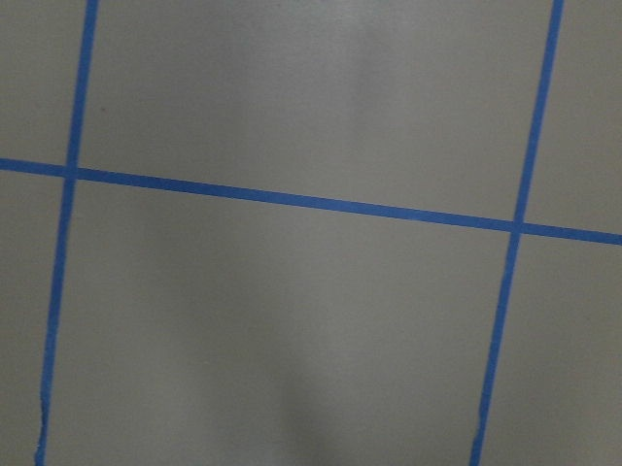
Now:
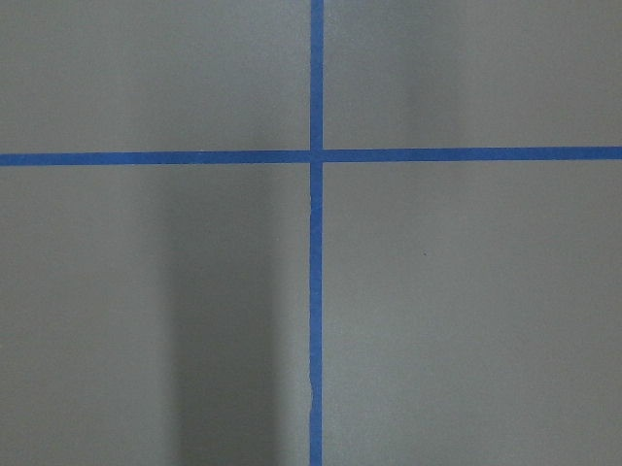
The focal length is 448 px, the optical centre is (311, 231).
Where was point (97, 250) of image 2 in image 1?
[284, 281]
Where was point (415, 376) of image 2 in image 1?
[543, 405]
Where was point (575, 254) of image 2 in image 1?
out of view
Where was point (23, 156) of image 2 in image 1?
[221, 188]
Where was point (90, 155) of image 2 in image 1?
[287, 194]
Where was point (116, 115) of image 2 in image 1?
[315, 159]
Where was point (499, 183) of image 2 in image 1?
out of view
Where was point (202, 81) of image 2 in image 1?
[398, 138]
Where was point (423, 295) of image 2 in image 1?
[559, 341]
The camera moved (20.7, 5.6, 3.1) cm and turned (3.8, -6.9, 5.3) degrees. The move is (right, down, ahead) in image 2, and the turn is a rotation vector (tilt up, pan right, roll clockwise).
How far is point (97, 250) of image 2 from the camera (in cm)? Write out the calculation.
Same point in image 1: (284, 281)
Lens distortion: small
Without the rotation = (284, 281) rotated by (-3.8, 6.9, -5.3) degrees = (344, 311)
Disparity in x = 344 - 97 = 247 px
Pixels from centre = 344 - 311 = 33 px
Depth = (focal length · move right - pixels from centre · move ahead) / disparity = (448 · 20.7 - 33 · 3.1) / 247 = (9273.6 - 102.3) / 247 = 9171.3 / 247 = 37.1 cm
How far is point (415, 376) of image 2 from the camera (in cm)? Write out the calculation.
Same point in image 1: (543, 405)
Lens distortion: small
Without the rotation = (543, 405) rotated by (-3.8, 6.9, -5.3) degrees = (643, 428)
Disparity in x = 643 - 415 = 228 px
Pixels from centre = 643 - 311 = 332 px
Depth = (focal length · move right - pixels from centre · move ahead) / disparity = (448 · 20.7 - 332 · 3.1) / 228 = (9273.6 - 1029.2) / 228 = 8244.4 / 228 = 36.2 cm
